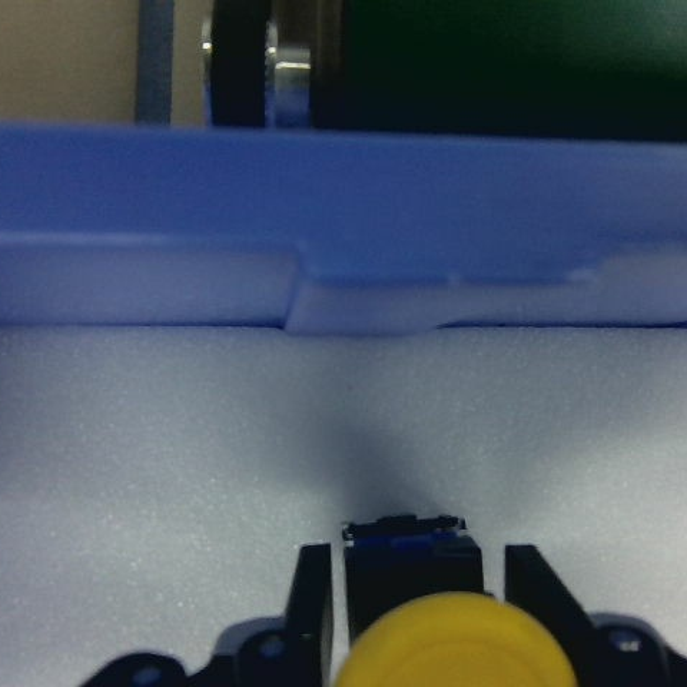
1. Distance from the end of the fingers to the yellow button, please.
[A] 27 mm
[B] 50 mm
B
